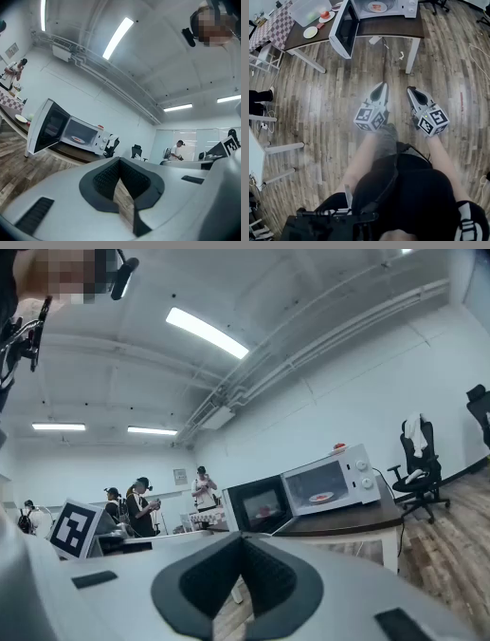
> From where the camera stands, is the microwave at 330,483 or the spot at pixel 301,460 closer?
The microwave at 330,483 is closer.
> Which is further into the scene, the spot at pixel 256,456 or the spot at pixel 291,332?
The spot at pixel 256,456 is more distant.
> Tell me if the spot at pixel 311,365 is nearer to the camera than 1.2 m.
No.
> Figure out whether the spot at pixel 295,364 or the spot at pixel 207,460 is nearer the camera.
the spot at pixel 295,364
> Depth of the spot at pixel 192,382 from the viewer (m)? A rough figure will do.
Maybe 2.7 m.
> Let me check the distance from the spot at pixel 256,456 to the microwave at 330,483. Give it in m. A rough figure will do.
Close to 2.5 m.
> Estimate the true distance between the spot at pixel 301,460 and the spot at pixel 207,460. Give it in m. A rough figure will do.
That's roughly 3.0 m.
